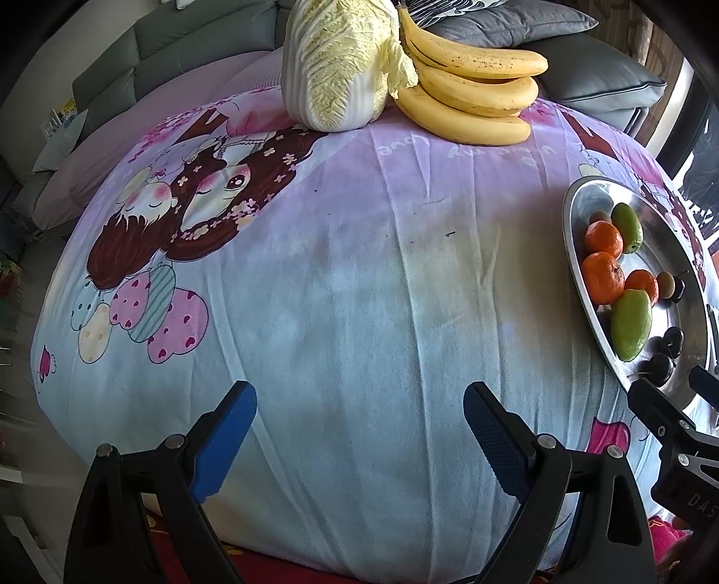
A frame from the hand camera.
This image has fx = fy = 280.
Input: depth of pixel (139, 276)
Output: around 20.4 cm
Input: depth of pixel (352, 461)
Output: around 13.5 cm
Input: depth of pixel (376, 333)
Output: around 16.3 cm
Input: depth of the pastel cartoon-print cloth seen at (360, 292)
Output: around 17.4 cm
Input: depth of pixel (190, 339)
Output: around 17.3 cm
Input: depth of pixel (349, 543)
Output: around 11.4 cm
